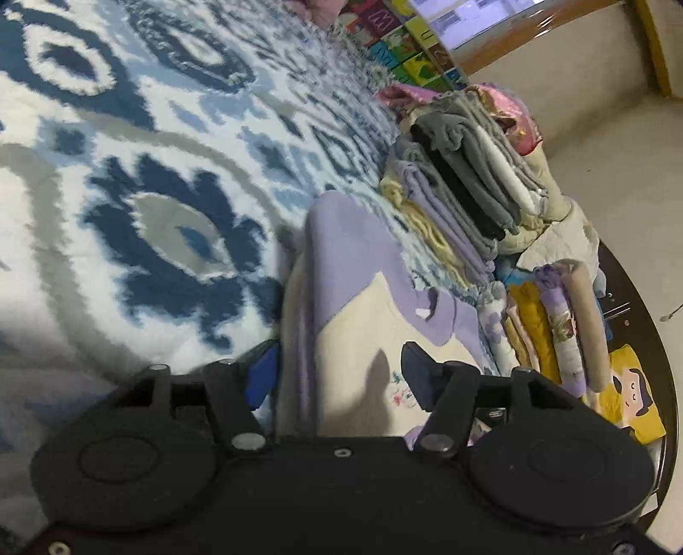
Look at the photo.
I want to know how far the surface at column 121, row 116 is from the surface at column 249, row 31.
Answer: They're about 36.4 cm apart.
Is there a blue-patterned bedspread in this image? Write 1 for yes and 0 for no.
Answer: 1
Compare the surface at column 496, row 402 with the surface at column 538, row 53: which one is closer to the camera?
Answer: The surface at column 496, row 402, it seems.
